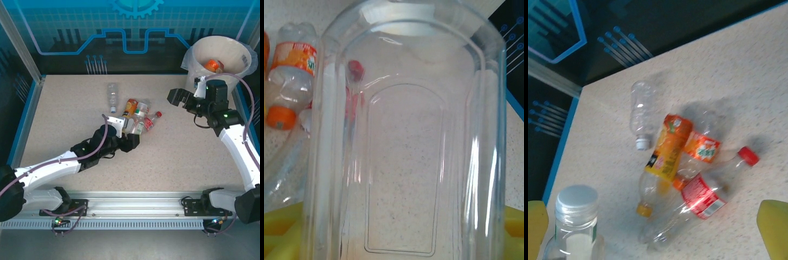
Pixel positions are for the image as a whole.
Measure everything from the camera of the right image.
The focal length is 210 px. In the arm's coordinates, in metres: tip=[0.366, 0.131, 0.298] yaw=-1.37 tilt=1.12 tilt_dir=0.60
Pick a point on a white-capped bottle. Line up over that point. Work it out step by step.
White-capped bottle: at (577, 222)
Going straight down, the gripper lands at: (784, 237)
Gap right in the image ≈ -0.119 m
Gap up in the image ≈ 0.008 m
Image right, in the arm's axes = (cos(yaw), sin(yaw)) = (cos(-1.37), sin(-1.37)) = (0.199, -0.980)
Image up, in the arm's axes = (-sin(yaw), cos(yaw)) = (0.980, 0.199)
Move = gap right · image right + gap up · image up = -0.119 · (0.199, -0.980) + 0.008 · (0.980, 0.199) = (-0.016, 0.118) m
Target = tip + move = (0.366, 0.131) + (-0.016, 0.118) = (0.350, 0.249) m
Length of the move = √((-0.016)² + 0.118²) = 0.119 m
Lined up to begin with (within 0.02 m)? 0.119 ≥ 0.02, so no
